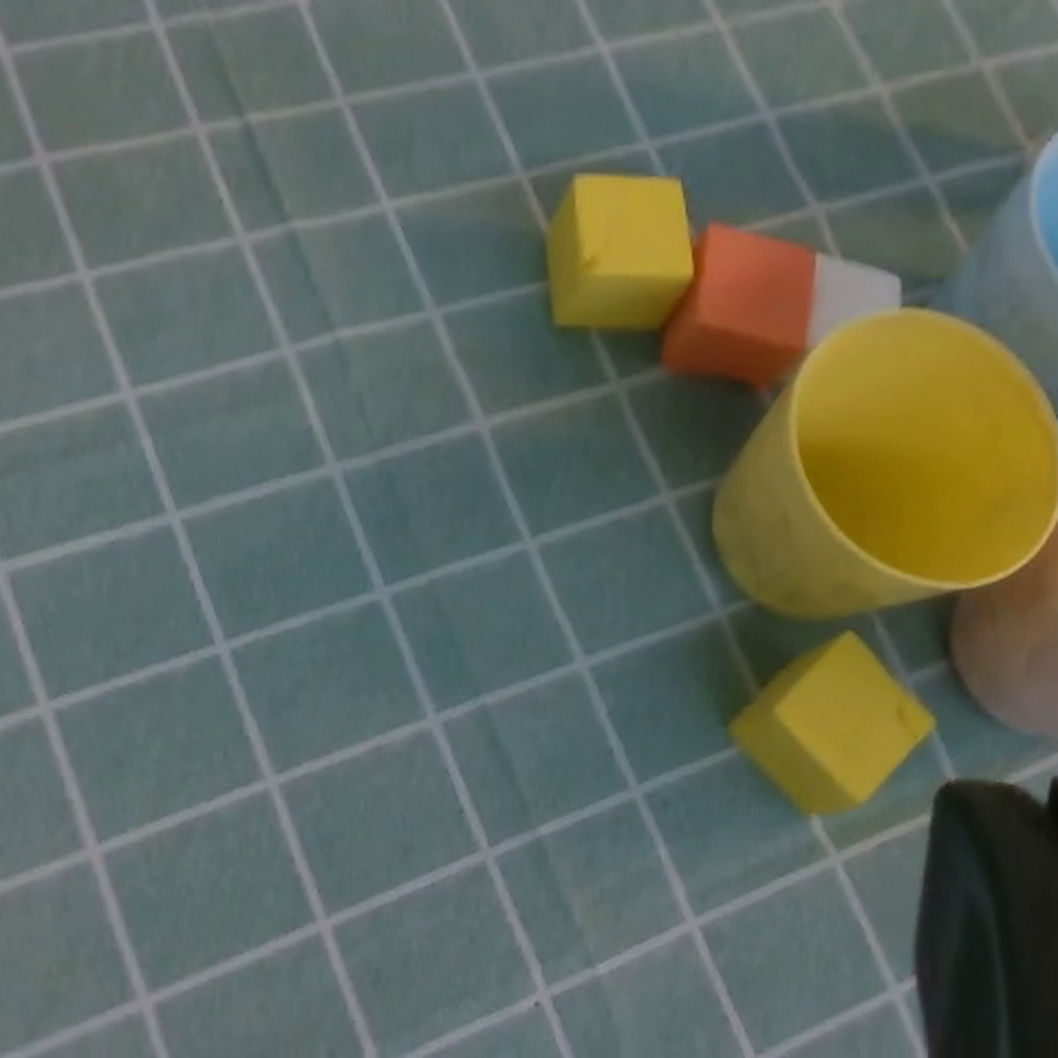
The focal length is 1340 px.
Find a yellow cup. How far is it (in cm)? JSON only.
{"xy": [902, 474], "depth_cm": 40.0}
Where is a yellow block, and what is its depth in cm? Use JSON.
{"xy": [834, 726], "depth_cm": 36.9}
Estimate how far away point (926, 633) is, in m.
0.425
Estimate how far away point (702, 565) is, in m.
0.414
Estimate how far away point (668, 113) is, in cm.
47.0
